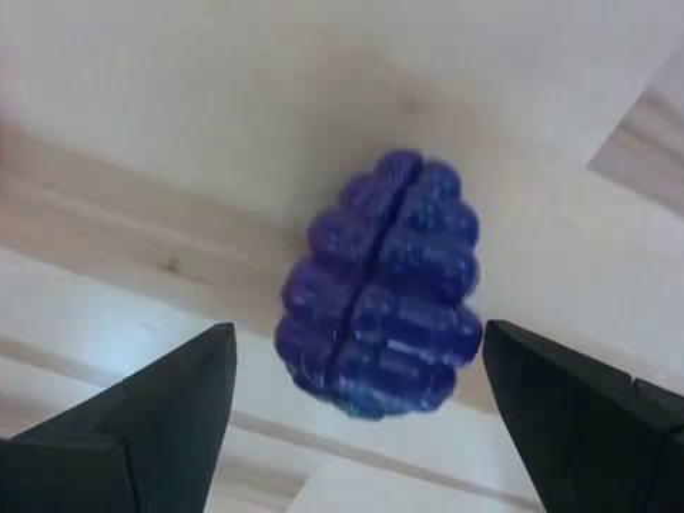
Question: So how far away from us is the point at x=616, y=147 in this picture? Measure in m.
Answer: Roughly 0.125 m.

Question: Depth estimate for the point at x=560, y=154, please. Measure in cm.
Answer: Roughly 12.5 cm.

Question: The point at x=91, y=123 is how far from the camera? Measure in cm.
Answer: Roughly 11.3 cm.

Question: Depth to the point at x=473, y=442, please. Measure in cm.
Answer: Close to 18.1 cm.

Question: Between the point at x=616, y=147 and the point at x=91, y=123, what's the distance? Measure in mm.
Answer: roughly 136 mm

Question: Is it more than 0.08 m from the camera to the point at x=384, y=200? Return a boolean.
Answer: true

